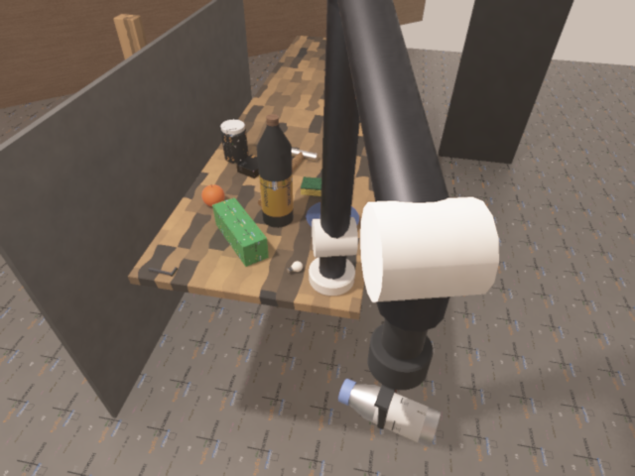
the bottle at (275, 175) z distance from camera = 3 ft
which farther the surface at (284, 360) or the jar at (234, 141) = the surface at (284, 360)
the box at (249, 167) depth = 4 ft
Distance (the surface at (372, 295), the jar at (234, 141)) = 4 ft
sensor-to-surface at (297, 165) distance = 5 ft
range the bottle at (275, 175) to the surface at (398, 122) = 2 ft
